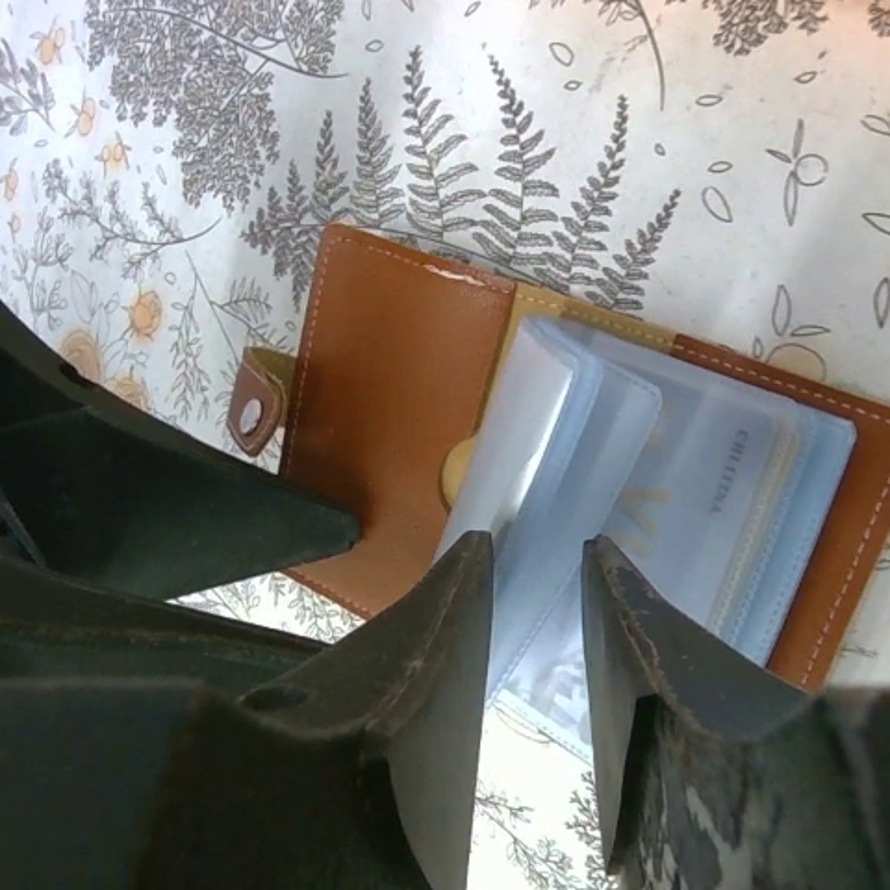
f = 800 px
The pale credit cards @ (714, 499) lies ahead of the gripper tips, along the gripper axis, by 0.008 meters.
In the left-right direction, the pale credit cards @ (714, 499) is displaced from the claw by 0.033 meters to the right.
